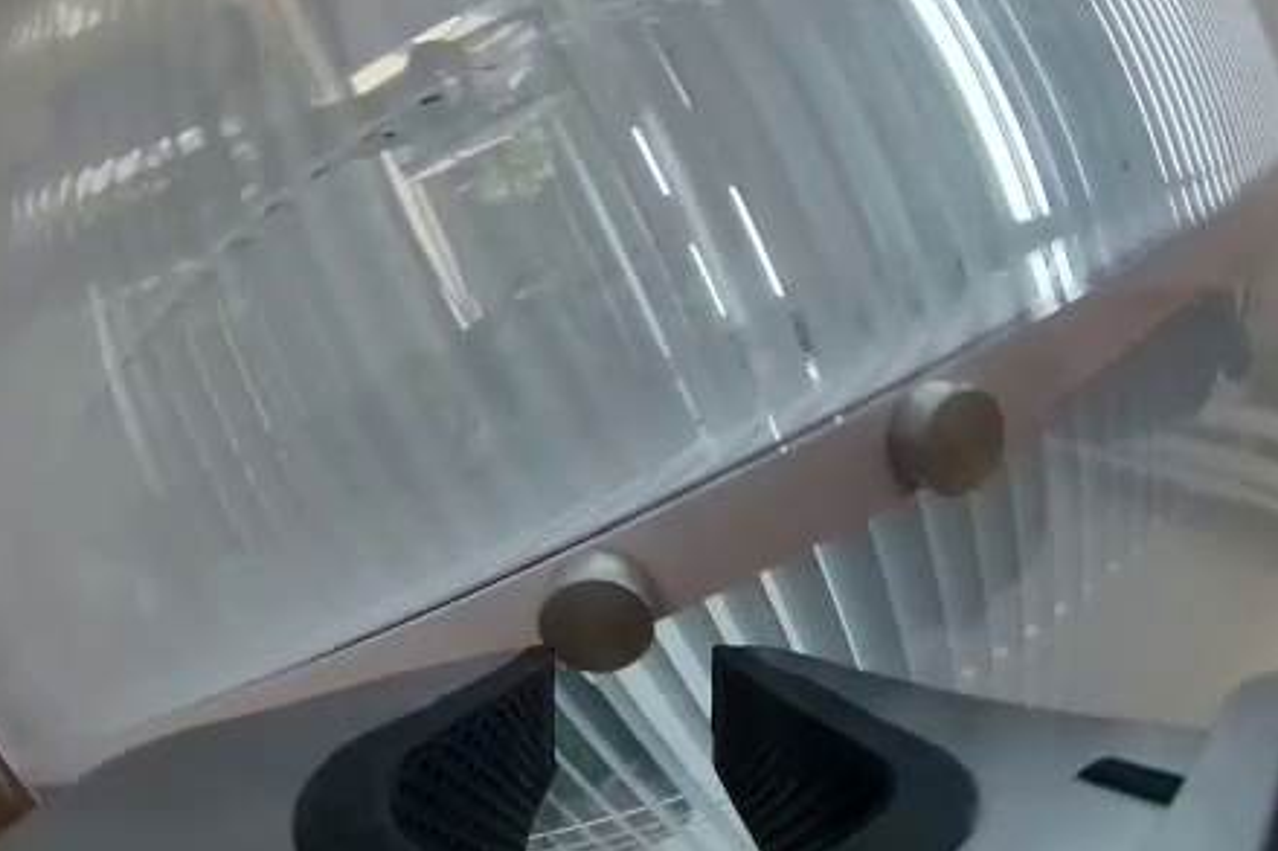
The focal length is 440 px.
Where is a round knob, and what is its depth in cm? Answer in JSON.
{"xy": [596, 614], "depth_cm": 9.7}
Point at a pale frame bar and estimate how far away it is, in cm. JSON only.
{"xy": [782, 498], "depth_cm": 11.2}
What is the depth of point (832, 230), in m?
0.12
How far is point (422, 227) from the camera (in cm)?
11.7
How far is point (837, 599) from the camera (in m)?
0.17
